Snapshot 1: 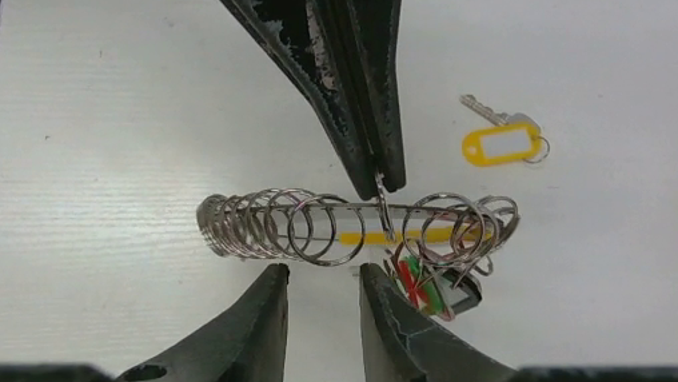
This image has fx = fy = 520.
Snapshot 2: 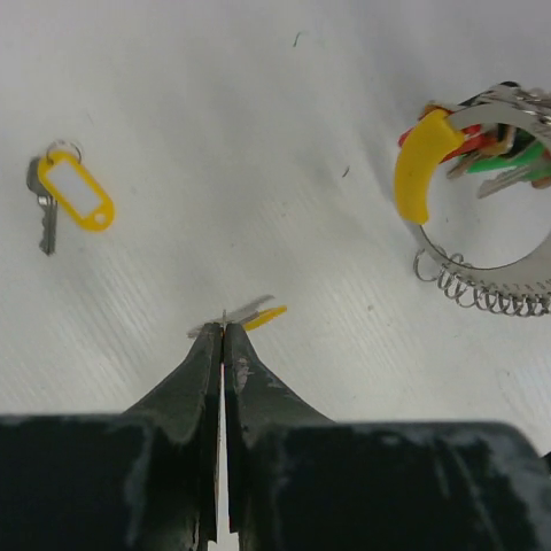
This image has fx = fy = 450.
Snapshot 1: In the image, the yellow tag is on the right.
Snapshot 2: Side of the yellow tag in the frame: left.
